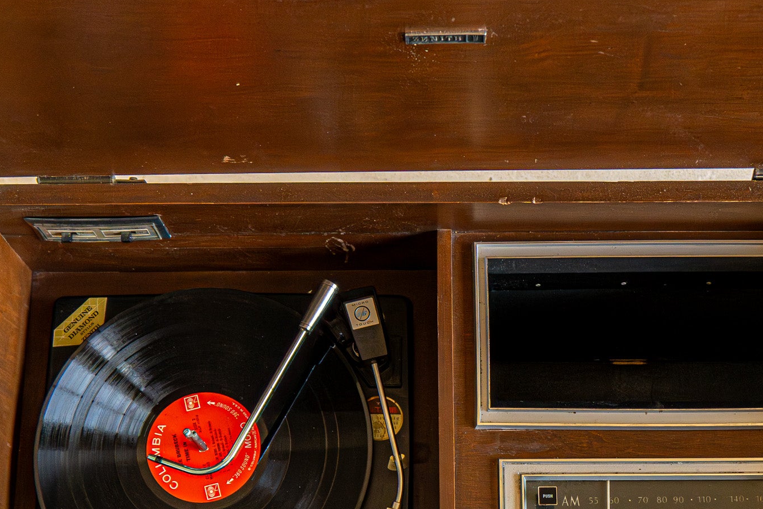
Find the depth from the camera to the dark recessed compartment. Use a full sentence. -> The camera is separated from the dark recessed compartment by 1.226 m.
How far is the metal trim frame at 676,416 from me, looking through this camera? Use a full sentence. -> The metal trim frame at 676,416 lies at roughly 1.160 m from the camera.
